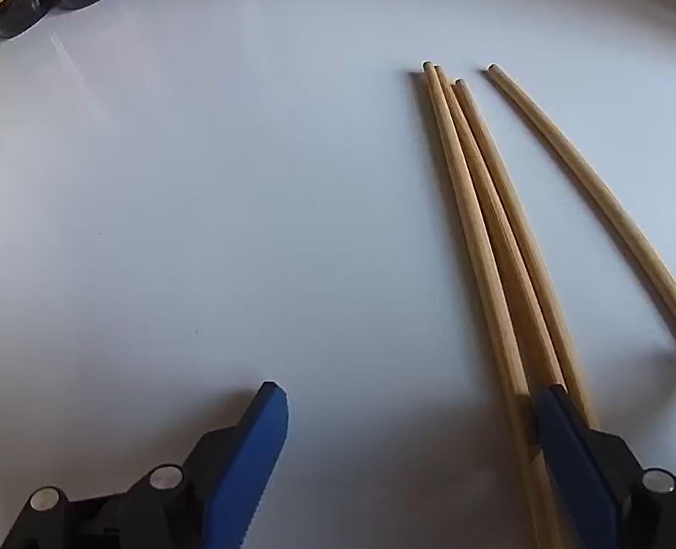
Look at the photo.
**Question:** camera to the white tabletop @ [268, 225] distance pls
1) 4 cm
2) 15 cm
3) 8 cm
4) 28 cm
**Answer:** 2

**Question:** Give the depth of the point at [512, 215] relative to the camera.
1) 14 cm
2) 3 cm
3) 7 cm
**Answer:** 1

**Question:** In this picture, how far from the camera is the point at [458, 127]?
1) 16 cm
2) 9 cm
3) 3 cm
4) 5 cm
**Answer:** 1

**Question:** Which one is more in the foreground, the point at [626, 462] or the point at [67, 384]?
1) the point at [67, 384]
2) the point at [626, 462]
**Answer:** 2

**Question:** Nearer to camera: the point at [621, 272], or the point at [548, 460]?
1) the point at [548, 460]
2) the point at [621, 272]
**Answer:** 1

